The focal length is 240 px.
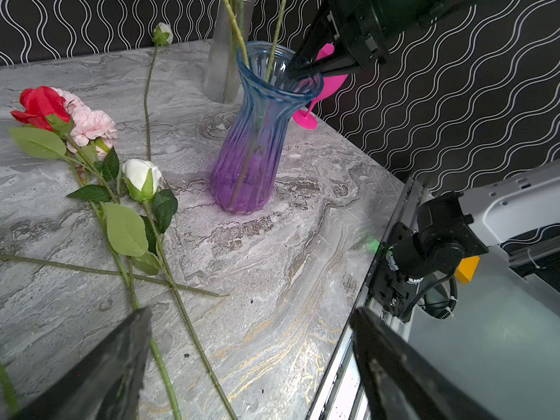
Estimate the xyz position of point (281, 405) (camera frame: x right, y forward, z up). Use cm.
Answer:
(-0.1, 28.3, -20.8)

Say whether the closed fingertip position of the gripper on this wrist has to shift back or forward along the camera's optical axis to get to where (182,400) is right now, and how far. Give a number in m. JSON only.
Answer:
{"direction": "forward", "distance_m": 0.151}

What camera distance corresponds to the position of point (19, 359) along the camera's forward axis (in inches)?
8.14

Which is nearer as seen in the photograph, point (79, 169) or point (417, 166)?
point (79, 169)

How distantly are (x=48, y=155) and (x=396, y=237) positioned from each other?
58.8 cm

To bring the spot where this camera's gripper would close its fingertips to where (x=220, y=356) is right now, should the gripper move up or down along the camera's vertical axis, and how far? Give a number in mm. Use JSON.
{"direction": "down", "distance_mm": 116}

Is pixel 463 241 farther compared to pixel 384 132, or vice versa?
pixel 384 132

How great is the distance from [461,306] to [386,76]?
0.483m

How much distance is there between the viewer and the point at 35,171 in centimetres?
29.5

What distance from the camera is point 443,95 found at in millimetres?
550

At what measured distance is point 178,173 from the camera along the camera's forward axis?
0.391 metres

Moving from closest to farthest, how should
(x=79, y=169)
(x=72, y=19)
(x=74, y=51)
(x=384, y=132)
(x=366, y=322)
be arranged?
(x=366, y=322)
(x=79, y=169)
(x=72, y=19)
(x=74, y=51)
(x=384, y=132)

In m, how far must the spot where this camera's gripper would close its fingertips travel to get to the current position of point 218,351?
0.227

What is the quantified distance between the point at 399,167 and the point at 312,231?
1.295ft

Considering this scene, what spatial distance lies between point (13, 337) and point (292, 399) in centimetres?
30.1

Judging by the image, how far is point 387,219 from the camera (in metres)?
0.545

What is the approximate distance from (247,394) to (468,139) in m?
0.645

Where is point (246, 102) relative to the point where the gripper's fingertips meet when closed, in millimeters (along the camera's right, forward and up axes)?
(-26, 160, 159)

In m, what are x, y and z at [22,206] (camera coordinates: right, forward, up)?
(-0.333, 0.268, 0.004)

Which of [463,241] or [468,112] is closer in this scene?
[463,241]

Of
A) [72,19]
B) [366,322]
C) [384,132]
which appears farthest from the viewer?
[384,132]

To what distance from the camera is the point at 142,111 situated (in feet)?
1.414

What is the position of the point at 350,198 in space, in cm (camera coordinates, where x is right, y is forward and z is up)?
(15.0, 53.4, 2.5)

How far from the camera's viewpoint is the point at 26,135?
0.753 feet

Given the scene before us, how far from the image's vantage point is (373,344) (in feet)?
0.269

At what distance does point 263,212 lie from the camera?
1.380 feet

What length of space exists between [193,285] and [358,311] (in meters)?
0.270
